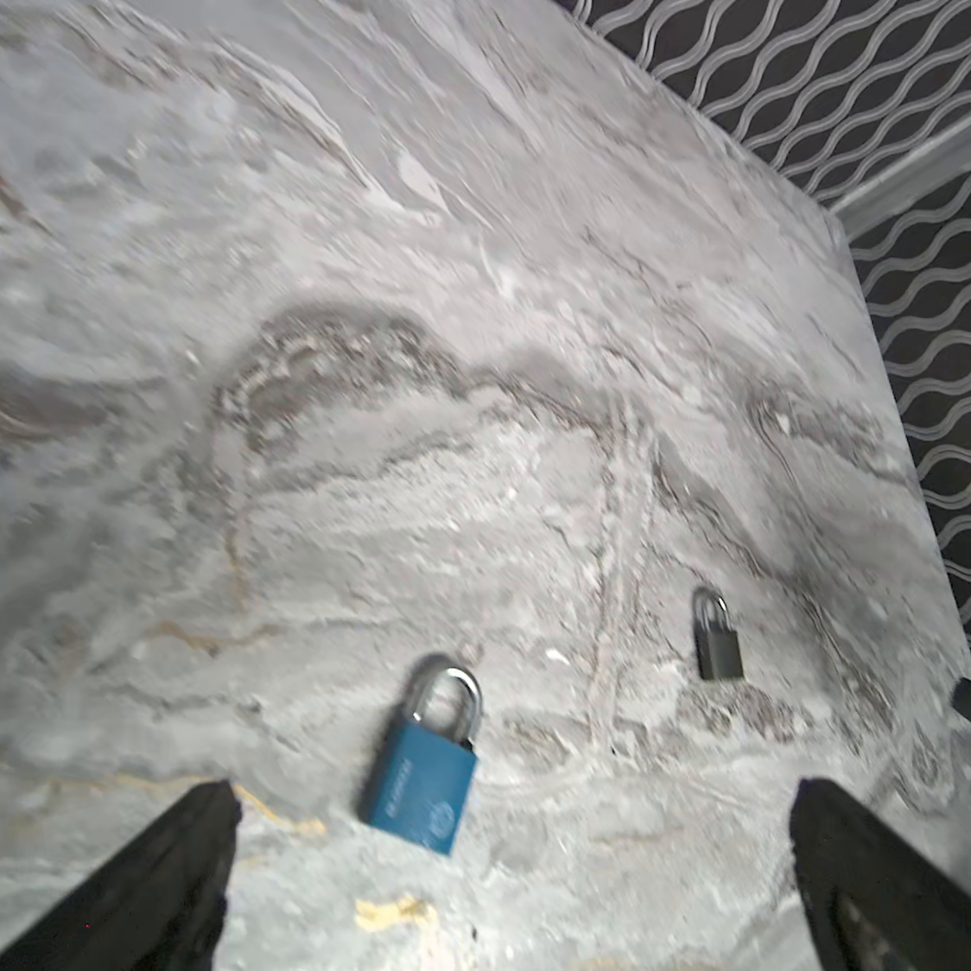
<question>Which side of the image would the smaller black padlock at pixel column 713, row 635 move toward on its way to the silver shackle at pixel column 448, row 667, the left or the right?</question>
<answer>left</answer>
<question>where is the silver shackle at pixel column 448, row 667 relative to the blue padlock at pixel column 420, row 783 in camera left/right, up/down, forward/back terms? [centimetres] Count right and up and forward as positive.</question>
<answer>[1, 3, 3]</answer>
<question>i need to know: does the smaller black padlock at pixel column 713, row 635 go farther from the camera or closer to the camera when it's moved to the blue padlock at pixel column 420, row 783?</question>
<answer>closer</answer>
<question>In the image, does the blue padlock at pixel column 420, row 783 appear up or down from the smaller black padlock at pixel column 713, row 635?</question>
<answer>down</answer>
